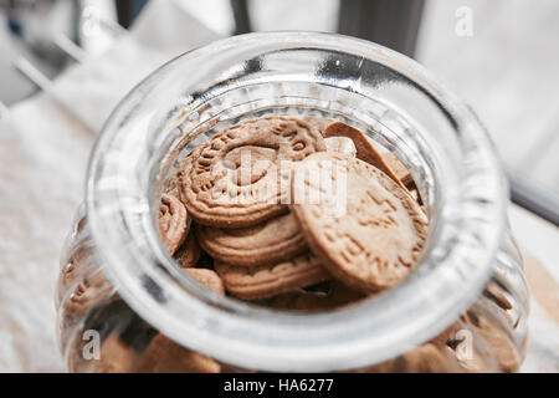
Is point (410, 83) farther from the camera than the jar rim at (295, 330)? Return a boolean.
true
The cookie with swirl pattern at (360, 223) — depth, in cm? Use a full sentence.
From the viewpoint of this photo, the cookie with swirl pattern at (360, 223) is 34.3 cm away.
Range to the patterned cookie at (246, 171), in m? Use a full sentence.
Looking through the camera, the patterned cookie at (246, 171) is about 0.366 m away.
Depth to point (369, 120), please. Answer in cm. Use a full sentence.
The camera sees point (369, 120) at a depth of 39.1 cm.
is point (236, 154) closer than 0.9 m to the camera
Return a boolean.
true
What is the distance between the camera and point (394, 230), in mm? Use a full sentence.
Point (394, 230) is at a depth of 347 mm.
